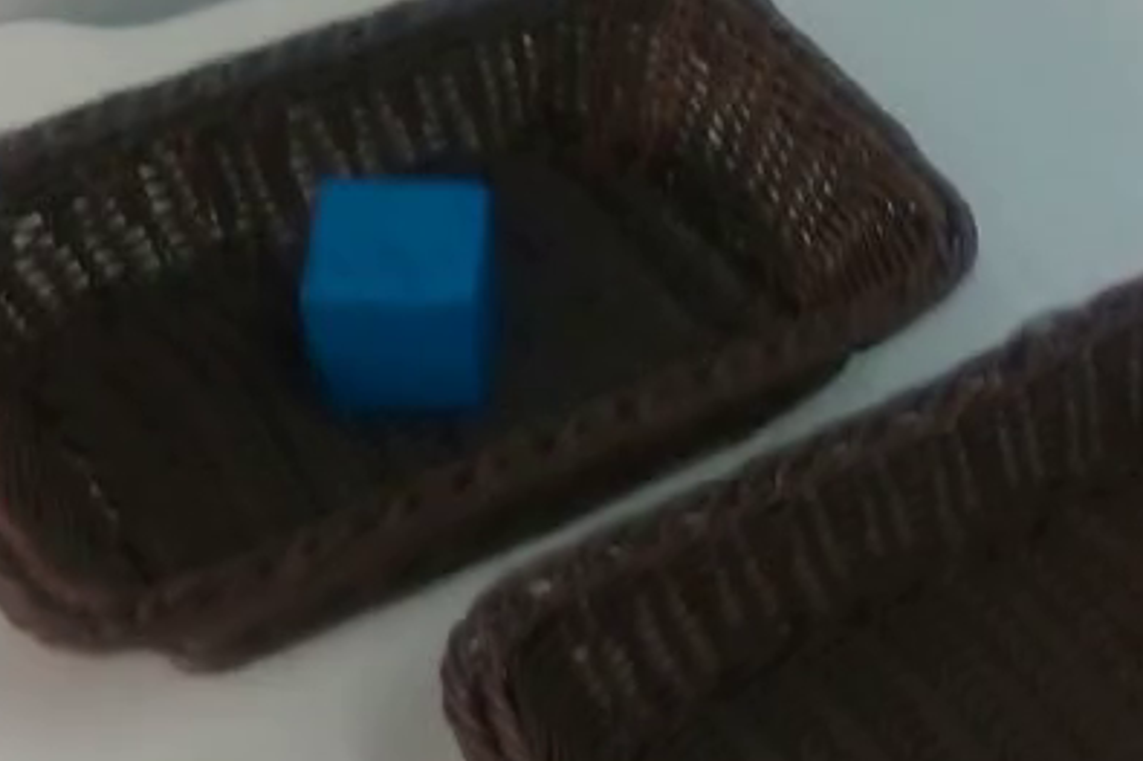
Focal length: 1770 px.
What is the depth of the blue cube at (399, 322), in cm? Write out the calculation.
Actual size ≈ 7.1 cm
Opposite edges: (399, 177), (399, 418)
Size in pixels = 418 − 177 = 241 px
Depth = focal length × actual size / size in pixels = 1770 × 7.1 / 241 = 52.1 cm
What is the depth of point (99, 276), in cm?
55.8
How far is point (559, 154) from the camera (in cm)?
61.1
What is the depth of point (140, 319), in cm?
56.0
